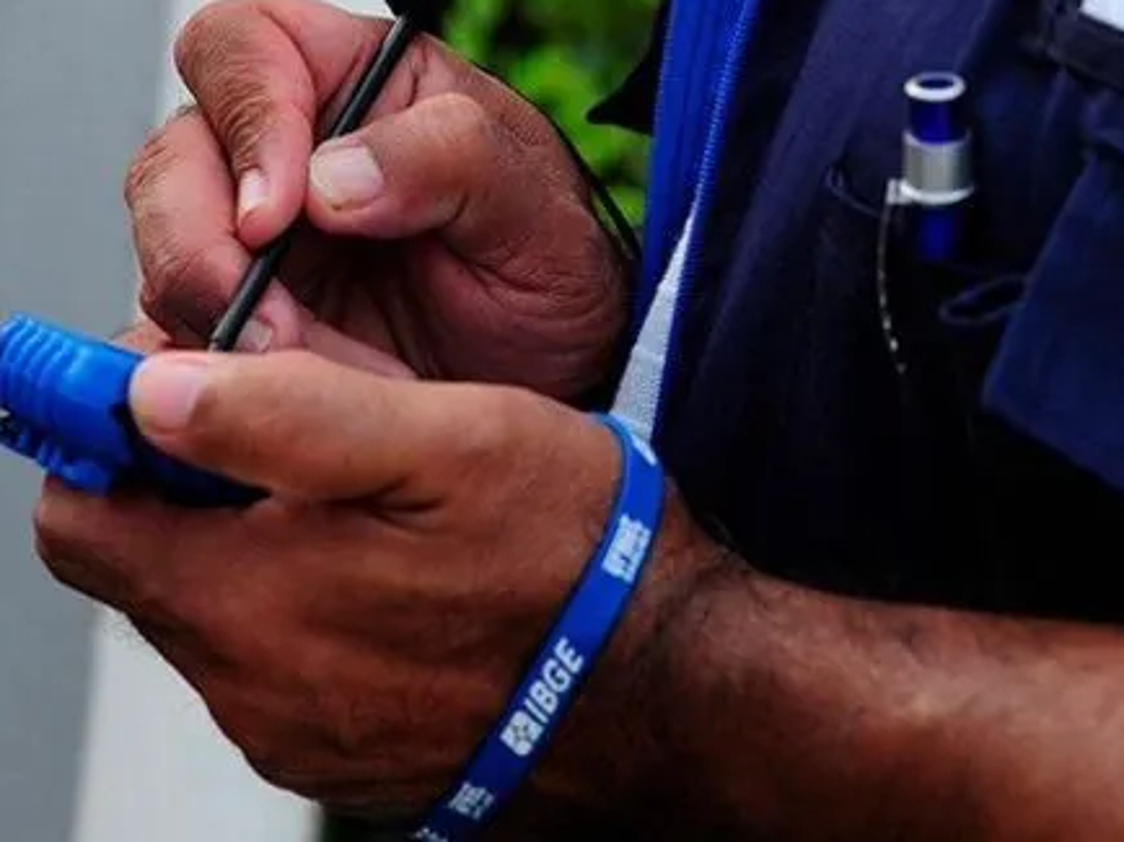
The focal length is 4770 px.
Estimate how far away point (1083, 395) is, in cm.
101.9
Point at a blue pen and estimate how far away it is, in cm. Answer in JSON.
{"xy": [936, 164], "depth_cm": 104.7}
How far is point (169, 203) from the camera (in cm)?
115.0
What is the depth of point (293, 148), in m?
1.148
